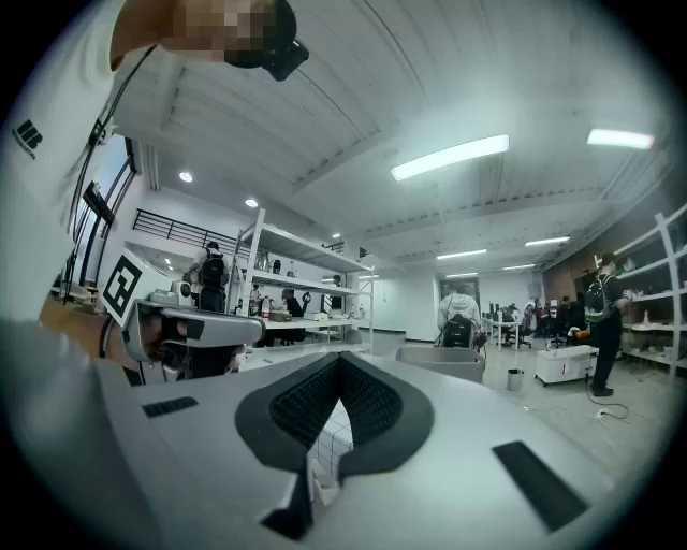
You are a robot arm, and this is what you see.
(1) Is the camera closer to the spot at pixel 385,187 than to the spot at pixel 373,164?
A) No
B) Yes
Solution: A
(2) How much distance separates the camera from the spot at pixel 438,221?
A) 2.7 m
B) 1.9 m
Solution: A
(3) am i right that the spot at pixel 298,203 is further from camera than the spot at pixel 462,170
A) Yes
B) No
Solution: A
